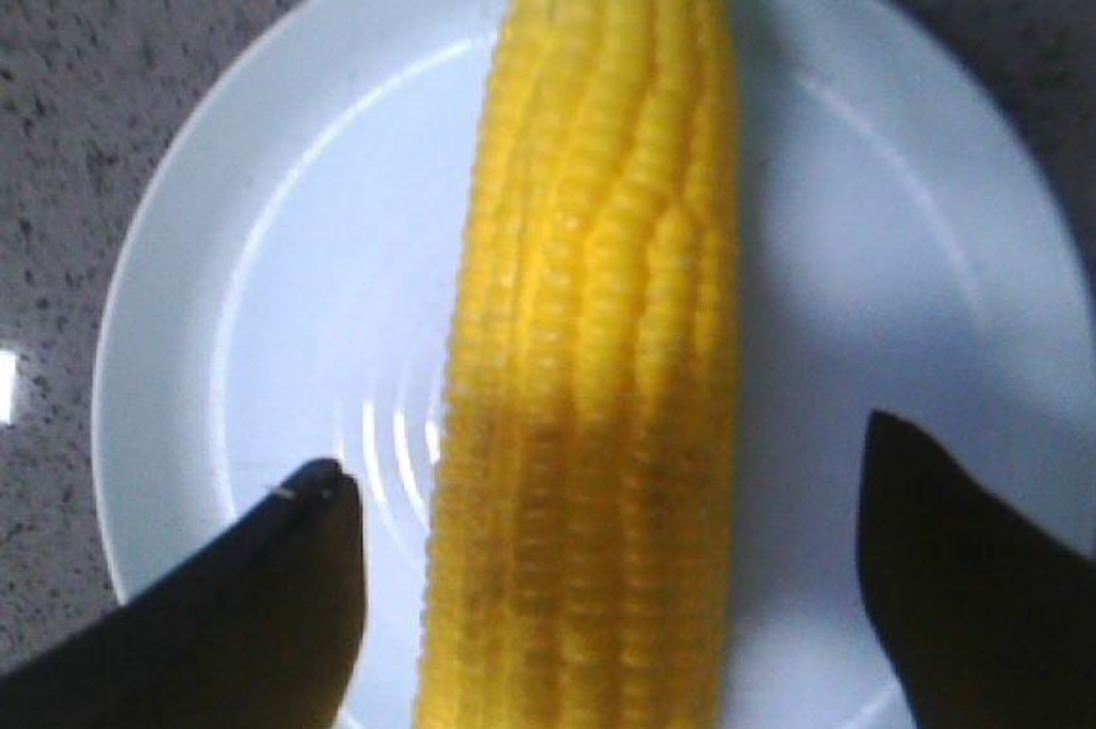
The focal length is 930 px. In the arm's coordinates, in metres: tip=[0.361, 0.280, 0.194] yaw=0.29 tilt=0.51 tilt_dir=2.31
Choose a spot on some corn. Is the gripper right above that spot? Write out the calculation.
Corn: at (581, 541)
Spot straight below the gripper: (640, 507)
Gap right in the image ≈ -0.007 m
Gap up in the image ≈ -0.004 m
Image right, in the arm's axes = (cos(yaw), sin(yaw)) = (cos(0.29), sin(0.29)) = (0.958, 0.286)
Image up, in the arm's axes = (-sin(yaw), cos(yaw)) = (-0.286, 0.958)
Move = gap right × image right + gap up × image up = -0.007 × (0.958, 0.286) + (-0.004) × (-0.286, 0.958) = (-0.006, -0.006) m
New position = tip + move = (0.361, 0.280) + (-0.006, -0.006) = (0.355, 0.274) m
Length of the move = √((-0.006)² + (-0.006)²) = 0.008 m
Lined up (within 0.02 m)? 0.008 < 0.02, so yes
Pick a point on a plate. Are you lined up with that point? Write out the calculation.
Plate: at (278, 306)
Spot straight below the gripper: (640, 507)
Gap right in the image ≈ -0.084 m
Gap up in the image ≈ 0.032 m
Image right, in the arm's axes = (cos(yaw), sin(yaw)) = (cos(0.29), sin(0.29)) = (0.958, 0.286)
Image up, in the arm's axes = (-sin(yaw), cos(yaw)) = (-0.286, 0.958)
Move = gap right × image right + gap up × image up = -0.084 × (0.958, 0.286) + 0.032 × (-0.286, 0.958) = (-0.090, 0.007) m
New position = tip + move = (0.361, 0.280) + (-0.090, 0.007) = (0.271, 0.287) m
Length of the move = √((-0.090)² + 0.007²) = 0.090 m
Lined up (within 0.02 m)? 0.090 ≥ 0.02, so no
